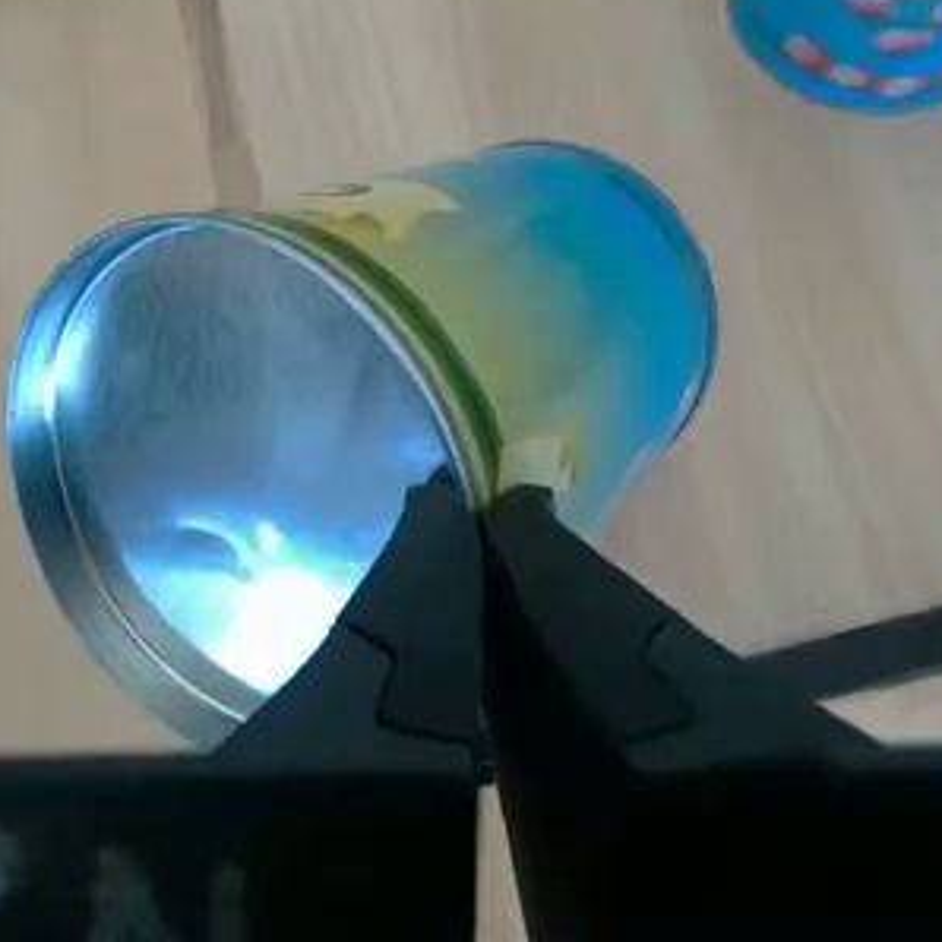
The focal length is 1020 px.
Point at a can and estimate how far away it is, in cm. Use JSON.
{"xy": [447, 320], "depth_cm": 10.9}
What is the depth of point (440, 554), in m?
0.09
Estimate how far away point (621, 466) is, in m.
0.14
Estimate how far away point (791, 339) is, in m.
0.23
